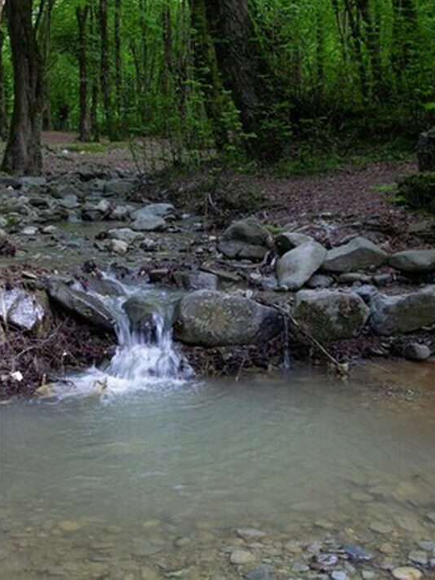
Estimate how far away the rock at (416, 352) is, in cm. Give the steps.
Edge pixels: (396, 348), (433, 352)
Real span ≈ 33.9 cm
Apparent span = √((433 − 396)² + (352 − 348)²) = 37 px
Focal length ≈ 650 px
Depth = focal length × real span / apparent span = 650 × 33.9 / 37 = 595.5 cm
